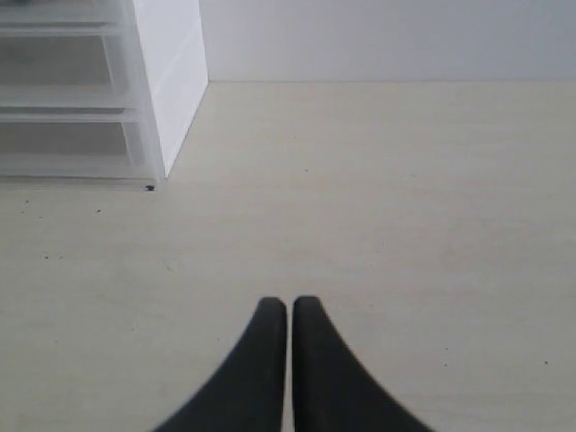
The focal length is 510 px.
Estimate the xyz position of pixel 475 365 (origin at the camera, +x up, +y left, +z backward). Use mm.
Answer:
(-91, -115, -317)

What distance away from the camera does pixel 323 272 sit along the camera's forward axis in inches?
15.12

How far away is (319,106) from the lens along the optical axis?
61.2cm

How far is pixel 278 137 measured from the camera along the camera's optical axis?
1.811 ft

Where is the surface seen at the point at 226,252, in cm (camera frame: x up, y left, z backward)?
(-2.9, 4.8, -40.5)

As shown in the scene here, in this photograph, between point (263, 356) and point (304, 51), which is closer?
point (263, 356)

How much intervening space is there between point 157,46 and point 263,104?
0.187 meters

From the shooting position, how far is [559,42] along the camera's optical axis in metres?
0.612

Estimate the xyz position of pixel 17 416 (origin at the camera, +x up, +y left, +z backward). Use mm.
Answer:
(-114, 154, -301)

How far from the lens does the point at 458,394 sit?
0.302 metres

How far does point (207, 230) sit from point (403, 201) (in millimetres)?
173

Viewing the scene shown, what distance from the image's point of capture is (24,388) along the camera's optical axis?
31.5cm

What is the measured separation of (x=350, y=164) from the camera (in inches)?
19.85

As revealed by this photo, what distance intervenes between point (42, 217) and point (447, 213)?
13.76 inches

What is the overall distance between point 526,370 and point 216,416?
294mm

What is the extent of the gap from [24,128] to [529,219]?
1.457 feet

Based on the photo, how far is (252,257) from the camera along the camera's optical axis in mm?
401

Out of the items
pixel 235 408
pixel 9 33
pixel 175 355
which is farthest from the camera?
pixel 9 33

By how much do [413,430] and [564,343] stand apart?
309mm

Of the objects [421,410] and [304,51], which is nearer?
[421,410]

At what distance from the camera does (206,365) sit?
1.062 ft

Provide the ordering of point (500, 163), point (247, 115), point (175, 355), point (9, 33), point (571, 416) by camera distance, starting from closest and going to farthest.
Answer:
point (571, 416)
point (175, 355)
point (9, 33)
point (500, 163)
point (247, 115)

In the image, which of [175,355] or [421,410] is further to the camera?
[175,355]
